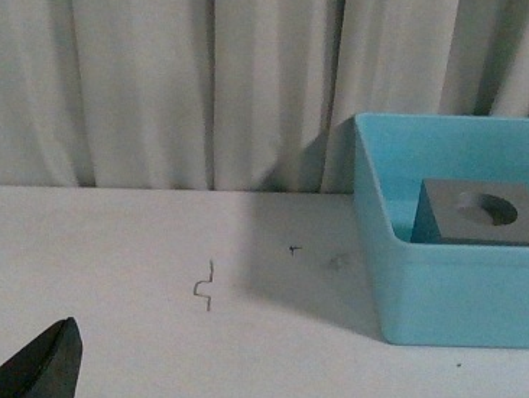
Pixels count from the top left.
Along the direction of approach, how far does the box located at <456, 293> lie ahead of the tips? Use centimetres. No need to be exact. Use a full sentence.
To be level with the box located at <456, 293>, the gripper must still advance 26 centimetres.
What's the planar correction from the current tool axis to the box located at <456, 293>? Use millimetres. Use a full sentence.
The in-plane displacement from the gripper axis to the box located at <456, 293> amounts to 142 millimetres right and 199 millimetres down.
